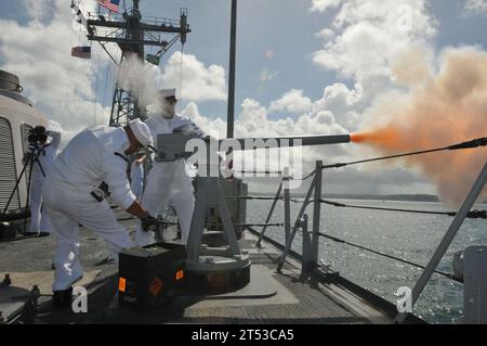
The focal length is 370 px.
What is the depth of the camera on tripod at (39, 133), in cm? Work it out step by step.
Opposite edges: (28, 136), (48, 136)
Real span ≈ 28.7 cm
Span in pixels = 48 − 28 = 20 px
Depth = focal length × real span ÷ span in pixels = 370 × 28.7 ÷ 20 = 531.0 cm
